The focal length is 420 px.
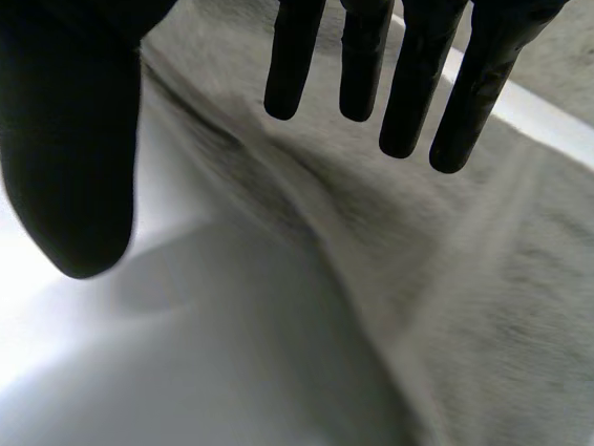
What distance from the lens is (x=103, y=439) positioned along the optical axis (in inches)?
8.03

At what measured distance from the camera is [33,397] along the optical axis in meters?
0.207

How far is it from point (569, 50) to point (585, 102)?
0.074 m

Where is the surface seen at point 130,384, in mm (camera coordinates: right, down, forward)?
(-90, 88, 221)

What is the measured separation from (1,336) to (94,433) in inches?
2.96

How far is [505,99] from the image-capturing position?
54.6 cm

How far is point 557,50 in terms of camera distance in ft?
1.890

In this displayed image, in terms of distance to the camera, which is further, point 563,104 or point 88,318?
point 563,104

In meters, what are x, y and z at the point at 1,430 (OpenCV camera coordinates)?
(-0.144, 0.102, 0.197)

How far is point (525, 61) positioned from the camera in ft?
1.975

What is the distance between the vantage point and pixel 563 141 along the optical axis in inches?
20.15

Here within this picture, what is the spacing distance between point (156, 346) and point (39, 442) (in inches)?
2.72

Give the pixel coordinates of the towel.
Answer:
(485, 293)

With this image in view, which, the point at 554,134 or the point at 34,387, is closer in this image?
the point at 34,387

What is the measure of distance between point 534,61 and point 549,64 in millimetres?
20

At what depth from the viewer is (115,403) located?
0.214 m

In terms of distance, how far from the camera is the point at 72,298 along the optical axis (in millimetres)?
238

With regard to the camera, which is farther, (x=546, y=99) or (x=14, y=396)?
(x=546, y=99)
